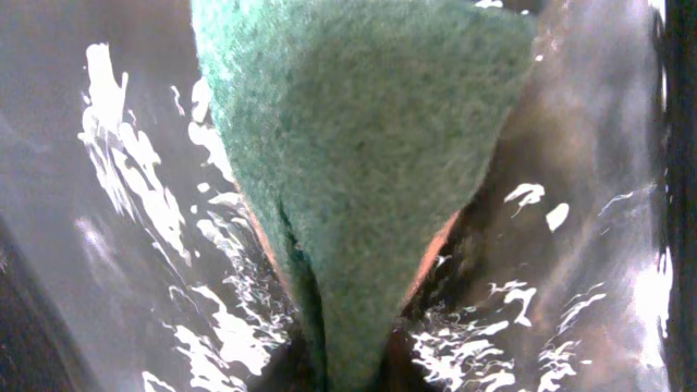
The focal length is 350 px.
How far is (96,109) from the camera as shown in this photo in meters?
0.088

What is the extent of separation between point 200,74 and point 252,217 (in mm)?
36

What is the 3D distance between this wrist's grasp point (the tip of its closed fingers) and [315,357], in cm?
2.2

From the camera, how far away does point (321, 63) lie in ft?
0.226

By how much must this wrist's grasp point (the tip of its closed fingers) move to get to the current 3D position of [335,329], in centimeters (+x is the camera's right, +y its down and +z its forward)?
(-0.2, -0.6, -2.1)

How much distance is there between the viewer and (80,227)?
0.097 m

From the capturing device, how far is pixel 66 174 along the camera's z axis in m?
0.093

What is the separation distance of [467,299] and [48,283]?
0.396 feet

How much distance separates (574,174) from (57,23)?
5.01 inches

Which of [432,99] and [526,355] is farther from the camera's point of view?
[526,355]

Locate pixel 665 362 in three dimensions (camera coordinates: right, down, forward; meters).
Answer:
(0.086, 0.045, 0.094)

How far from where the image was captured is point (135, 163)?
0.091 meters

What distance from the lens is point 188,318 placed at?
0.341ft

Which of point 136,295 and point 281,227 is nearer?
point 281,227

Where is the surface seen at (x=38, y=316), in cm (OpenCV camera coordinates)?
(-9.1, 3.6, 10.4)

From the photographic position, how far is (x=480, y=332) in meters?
0.098

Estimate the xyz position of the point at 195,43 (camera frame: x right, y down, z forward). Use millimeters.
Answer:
(-34, -35, 80)

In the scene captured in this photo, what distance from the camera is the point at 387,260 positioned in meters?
0.077

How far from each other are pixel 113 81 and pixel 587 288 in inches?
5.13

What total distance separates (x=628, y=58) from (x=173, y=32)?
101 millimetres

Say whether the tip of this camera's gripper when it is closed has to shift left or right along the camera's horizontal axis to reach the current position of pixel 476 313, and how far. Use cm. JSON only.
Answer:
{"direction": "right", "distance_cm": 3.6}

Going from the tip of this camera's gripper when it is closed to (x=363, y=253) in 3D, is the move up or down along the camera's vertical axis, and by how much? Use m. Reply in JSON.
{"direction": "up", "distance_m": 0.022}

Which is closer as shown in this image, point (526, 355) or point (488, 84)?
point (488, 84)

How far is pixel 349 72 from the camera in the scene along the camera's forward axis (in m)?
0.069

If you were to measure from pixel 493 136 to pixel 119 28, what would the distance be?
0.090 m
